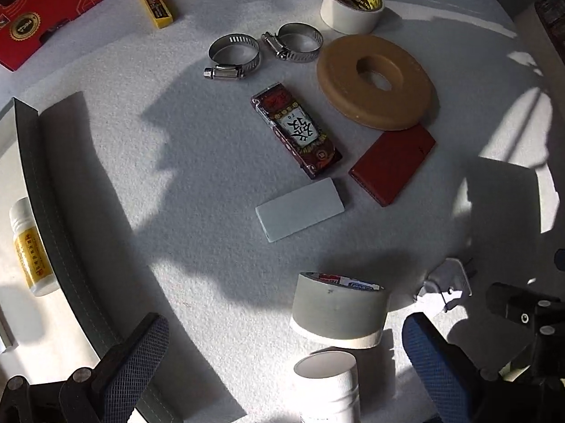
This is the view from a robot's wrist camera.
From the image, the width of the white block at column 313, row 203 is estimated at 2.4 centimetres.
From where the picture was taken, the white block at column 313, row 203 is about 17.7 centimetres away.
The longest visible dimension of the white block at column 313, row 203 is 5.4 centimetres.
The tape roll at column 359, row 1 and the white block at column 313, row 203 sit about 18.8 centimetres from each other.
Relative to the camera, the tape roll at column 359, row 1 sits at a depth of 17.2 centimetres.
